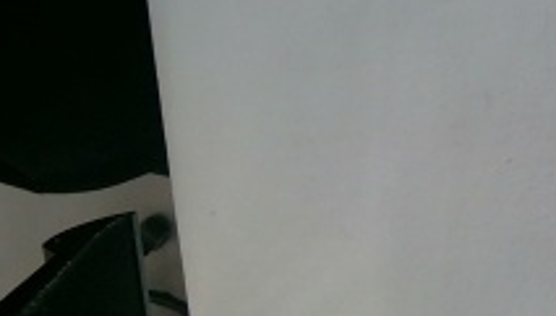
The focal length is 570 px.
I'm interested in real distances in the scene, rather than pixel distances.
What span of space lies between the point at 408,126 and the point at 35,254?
101.0cm

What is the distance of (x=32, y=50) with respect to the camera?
38.4cm

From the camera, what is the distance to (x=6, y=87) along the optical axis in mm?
391

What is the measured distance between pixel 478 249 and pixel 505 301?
0.03 meters

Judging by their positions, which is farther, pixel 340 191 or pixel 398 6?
pixel 340 191

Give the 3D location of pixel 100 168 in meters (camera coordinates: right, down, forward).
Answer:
(-0.129, 0.009, 0.438)

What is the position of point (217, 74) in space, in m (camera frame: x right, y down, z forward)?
(-0.027, -0.039, 0.279)

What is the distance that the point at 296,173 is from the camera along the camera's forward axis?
0.928 ft

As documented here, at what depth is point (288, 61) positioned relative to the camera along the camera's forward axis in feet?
0.89

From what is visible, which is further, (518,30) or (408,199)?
(408,199)

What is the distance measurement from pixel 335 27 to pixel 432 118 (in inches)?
2.43

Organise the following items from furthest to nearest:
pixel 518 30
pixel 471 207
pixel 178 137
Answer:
pixel 178 137
pixel 471 207
pixel 518 30

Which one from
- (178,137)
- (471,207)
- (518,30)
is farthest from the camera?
(178,137)

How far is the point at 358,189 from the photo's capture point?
10.96 inches

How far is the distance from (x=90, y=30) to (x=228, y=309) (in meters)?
0.20

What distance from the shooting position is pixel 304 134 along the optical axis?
0.28 m

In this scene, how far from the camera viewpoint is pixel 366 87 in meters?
0.27

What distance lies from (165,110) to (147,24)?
116mm

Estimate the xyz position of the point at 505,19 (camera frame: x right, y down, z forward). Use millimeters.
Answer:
(102, -62, 247)

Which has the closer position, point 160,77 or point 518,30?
point 518,30

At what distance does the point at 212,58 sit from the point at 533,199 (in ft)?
0.55

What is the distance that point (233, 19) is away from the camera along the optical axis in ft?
0.89

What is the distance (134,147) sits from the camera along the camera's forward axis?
42.2cm
